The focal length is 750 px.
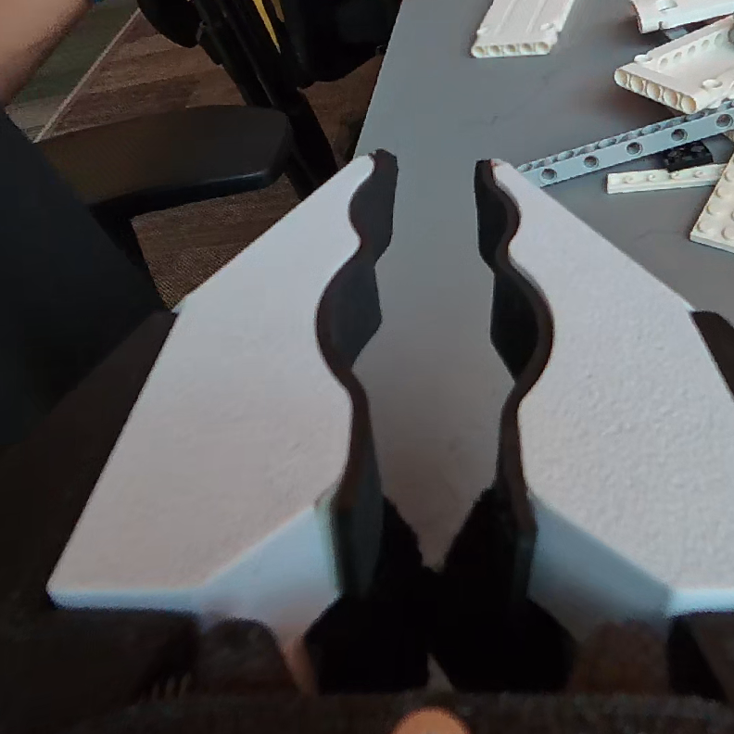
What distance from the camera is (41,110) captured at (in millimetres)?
2300

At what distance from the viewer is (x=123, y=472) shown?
0.261 feet

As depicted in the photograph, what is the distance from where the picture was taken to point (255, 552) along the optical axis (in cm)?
7.1

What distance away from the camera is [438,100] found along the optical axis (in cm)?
32.9

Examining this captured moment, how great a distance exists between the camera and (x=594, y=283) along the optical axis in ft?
0.32

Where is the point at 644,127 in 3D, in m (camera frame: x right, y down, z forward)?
(0.102, -0.089, 0.253)

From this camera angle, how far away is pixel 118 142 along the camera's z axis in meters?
0.50

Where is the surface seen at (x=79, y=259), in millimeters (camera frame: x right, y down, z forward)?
(-126, -52, 343)

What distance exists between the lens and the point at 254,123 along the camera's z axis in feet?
1.54

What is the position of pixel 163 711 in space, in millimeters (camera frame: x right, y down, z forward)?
(-14, 23, 59)

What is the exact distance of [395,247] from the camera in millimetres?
281

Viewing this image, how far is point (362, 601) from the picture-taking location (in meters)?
0.20
